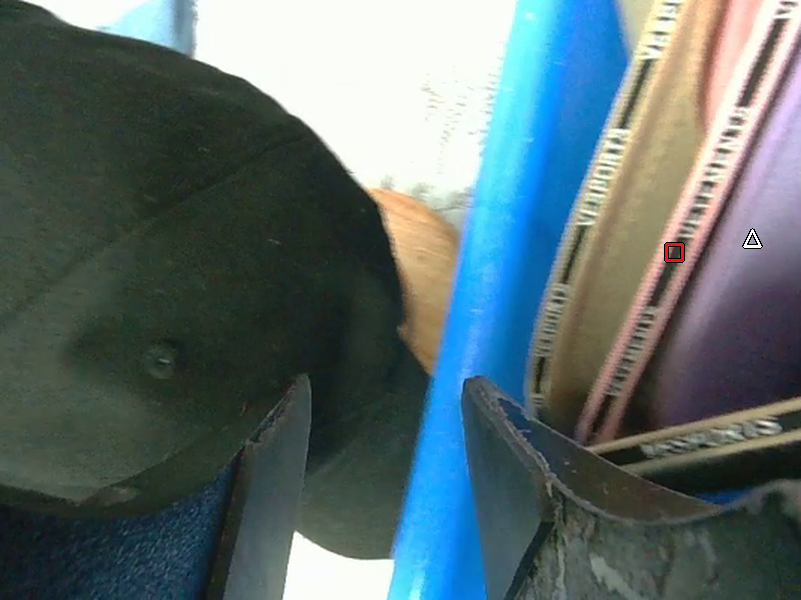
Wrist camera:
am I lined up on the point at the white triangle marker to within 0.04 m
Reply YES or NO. NO
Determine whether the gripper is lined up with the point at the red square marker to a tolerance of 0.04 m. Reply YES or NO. NO
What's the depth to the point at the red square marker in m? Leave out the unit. 0.120
